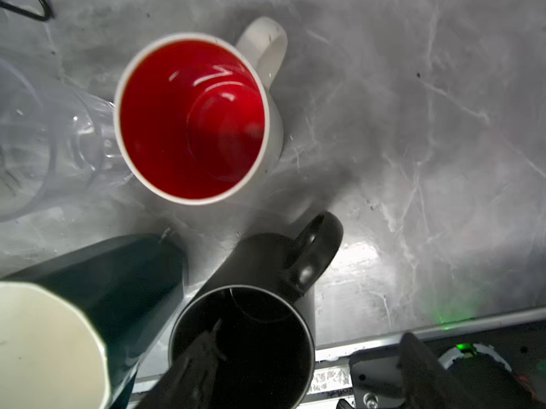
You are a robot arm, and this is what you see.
Q1. Horizontal and vertical move so the jaws point at the black mug at (267, 379) in cm?
A1. 2.3 centimeters left, 9.2 centimeters down.

Q2. Horizontal and vertical move so the jaws point at the red-inside mug at (196, 112) in cm?
A2. 8.2 centimeters left, 4.9 centimeters up.

Q3. Operator check: the handle at (319, 240) left or right of TCP?
A3. Right.

Q4. What forward advance puts the fingertips level with the black mug at (267, 379) in cm?
A4. 4.3 centimeters.

